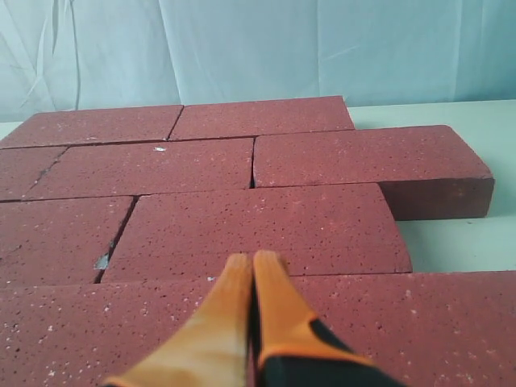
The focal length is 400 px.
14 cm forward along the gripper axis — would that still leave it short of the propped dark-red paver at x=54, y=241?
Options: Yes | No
Yes
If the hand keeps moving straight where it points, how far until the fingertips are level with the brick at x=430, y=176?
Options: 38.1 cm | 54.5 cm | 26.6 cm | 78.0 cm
26.6 cm
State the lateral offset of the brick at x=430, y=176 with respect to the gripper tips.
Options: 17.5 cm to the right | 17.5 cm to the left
17.5 cm to the right
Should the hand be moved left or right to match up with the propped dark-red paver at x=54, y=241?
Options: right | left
left
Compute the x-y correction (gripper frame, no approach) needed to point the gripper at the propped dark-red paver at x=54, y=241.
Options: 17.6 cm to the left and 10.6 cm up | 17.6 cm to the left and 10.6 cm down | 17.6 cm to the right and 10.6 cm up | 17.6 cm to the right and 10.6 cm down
17.6 cm to the left and 10.6 cm down
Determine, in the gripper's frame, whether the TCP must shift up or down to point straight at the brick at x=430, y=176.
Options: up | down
down
